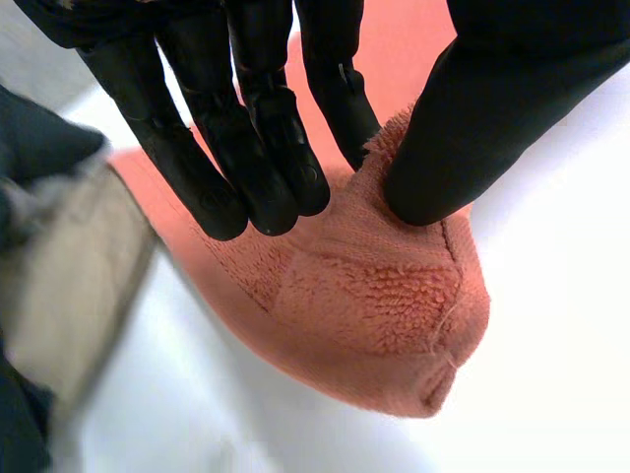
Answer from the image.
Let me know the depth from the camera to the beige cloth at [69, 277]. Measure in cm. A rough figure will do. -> Roughly 26 cm.
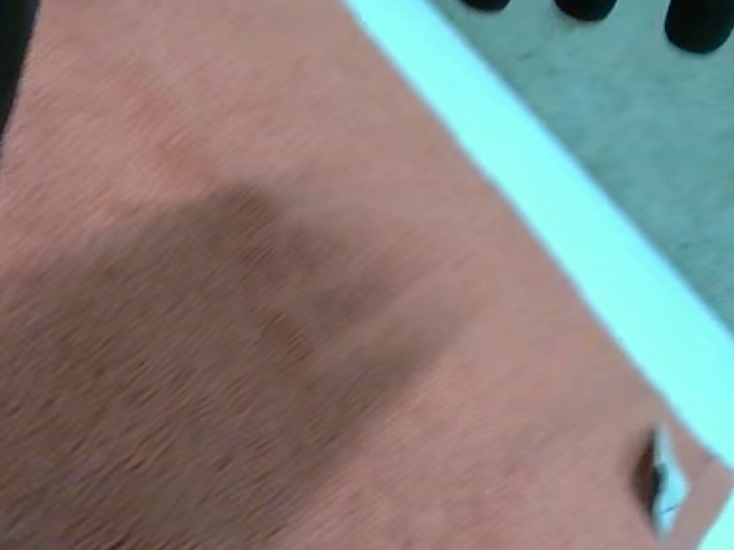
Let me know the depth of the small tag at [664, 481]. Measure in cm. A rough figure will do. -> Roughly 31 cm.
